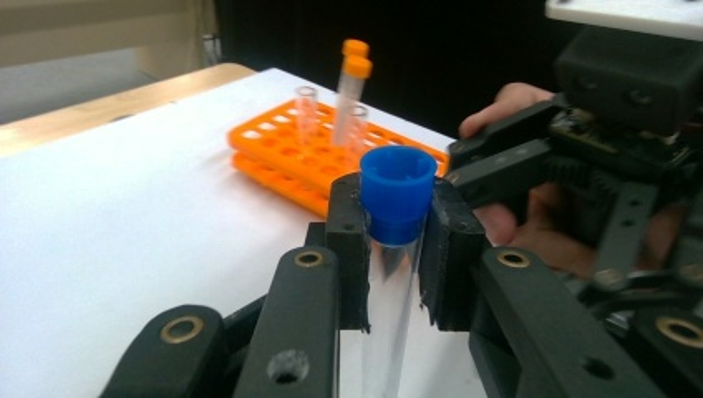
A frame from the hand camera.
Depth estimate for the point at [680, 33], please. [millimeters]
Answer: Close to 114mm.
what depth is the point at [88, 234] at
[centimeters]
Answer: It's about 28.1cm away.
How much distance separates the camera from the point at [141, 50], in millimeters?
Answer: About 1893mm from the camera.
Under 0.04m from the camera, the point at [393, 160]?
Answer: no
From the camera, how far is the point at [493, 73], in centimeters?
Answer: The depth is 95.8cm.
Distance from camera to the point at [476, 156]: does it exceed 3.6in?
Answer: yes
